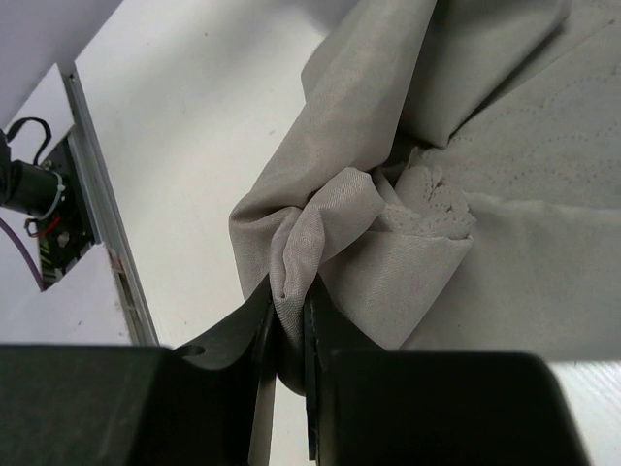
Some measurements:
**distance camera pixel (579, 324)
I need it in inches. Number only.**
7.8

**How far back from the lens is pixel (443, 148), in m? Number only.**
0.257

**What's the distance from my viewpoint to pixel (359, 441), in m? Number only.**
0.029

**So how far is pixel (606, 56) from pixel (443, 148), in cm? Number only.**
10.0

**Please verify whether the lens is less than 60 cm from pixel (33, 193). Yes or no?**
yes

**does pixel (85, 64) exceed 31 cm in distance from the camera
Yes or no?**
yes

